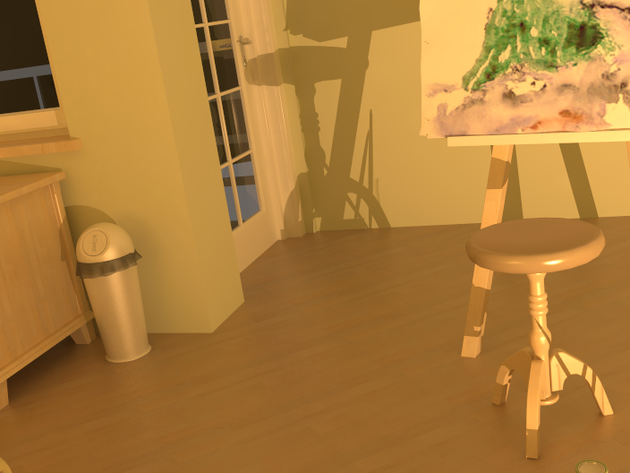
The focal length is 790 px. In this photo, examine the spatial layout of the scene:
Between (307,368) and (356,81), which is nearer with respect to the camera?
(307,368)

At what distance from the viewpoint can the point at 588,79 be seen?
2.30m

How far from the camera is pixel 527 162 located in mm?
4008

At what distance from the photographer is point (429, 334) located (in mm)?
2905

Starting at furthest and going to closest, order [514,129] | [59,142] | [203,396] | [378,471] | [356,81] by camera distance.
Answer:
[356,81], [59,142], [203,396], [514,129], [378,471]

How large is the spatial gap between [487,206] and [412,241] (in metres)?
1.47

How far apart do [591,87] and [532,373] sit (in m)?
0.84

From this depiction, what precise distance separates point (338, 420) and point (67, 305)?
4.53ft

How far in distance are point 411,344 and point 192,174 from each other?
3.54 feet

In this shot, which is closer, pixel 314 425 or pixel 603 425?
pixel 603 425

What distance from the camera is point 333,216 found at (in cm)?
443

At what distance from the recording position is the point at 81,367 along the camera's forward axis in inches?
121

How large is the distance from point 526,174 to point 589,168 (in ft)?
0.98

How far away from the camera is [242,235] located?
3.99 m

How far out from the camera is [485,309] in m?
2.66

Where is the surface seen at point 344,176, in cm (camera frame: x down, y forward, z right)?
(-32, 434, 16)

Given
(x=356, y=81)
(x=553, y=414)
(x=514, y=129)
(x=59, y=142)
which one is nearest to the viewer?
(x=553, y=414)

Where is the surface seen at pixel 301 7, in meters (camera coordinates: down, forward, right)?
(-1.18, 4.13, -0.07)

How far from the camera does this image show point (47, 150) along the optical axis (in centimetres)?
314

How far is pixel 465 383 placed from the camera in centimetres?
250

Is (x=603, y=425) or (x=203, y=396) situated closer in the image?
(x=603, y=425)

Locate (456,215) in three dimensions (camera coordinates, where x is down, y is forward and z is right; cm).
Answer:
(-11, 421, 75)

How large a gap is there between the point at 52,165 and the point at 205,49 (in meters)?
0.95
